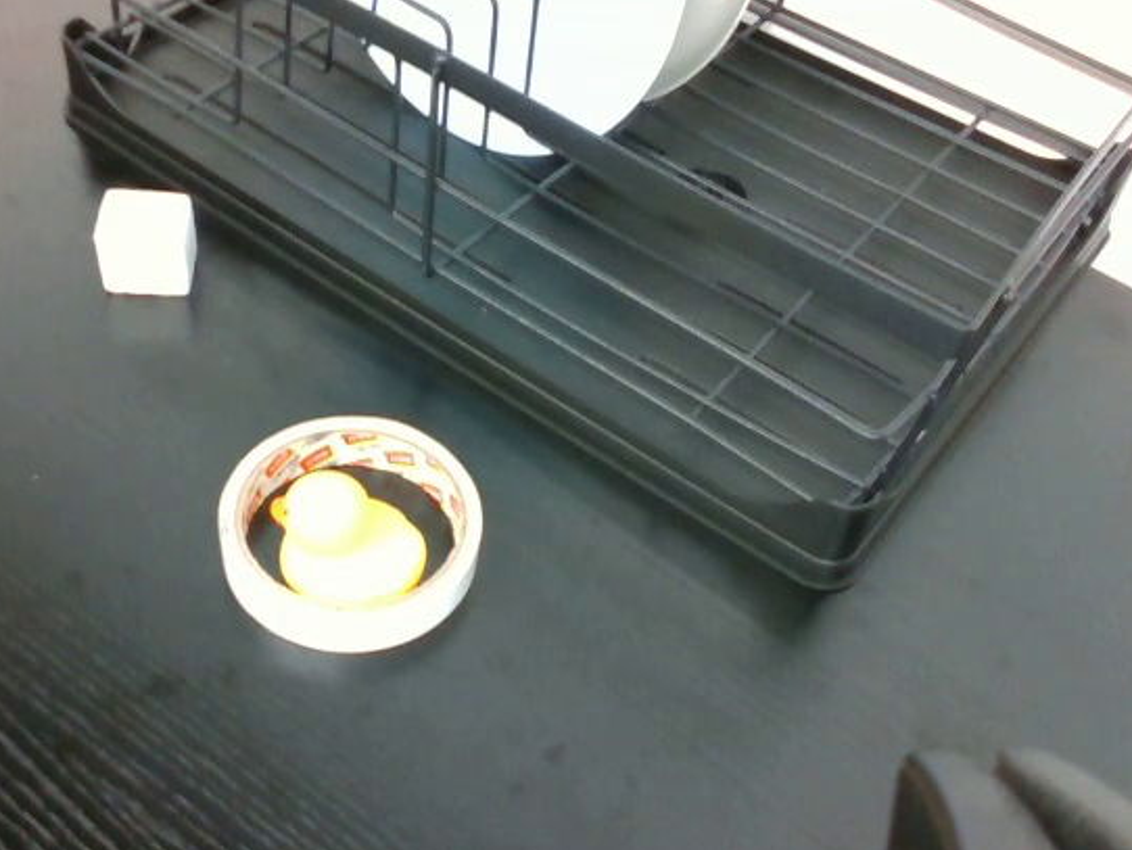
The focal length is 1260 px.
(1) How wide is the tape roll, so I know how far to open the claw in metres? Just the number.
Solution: 0.092
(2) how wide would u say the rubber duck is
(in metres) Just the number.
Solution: 0.052
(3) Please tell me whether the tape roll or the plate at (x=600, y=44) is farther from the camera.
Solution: plate
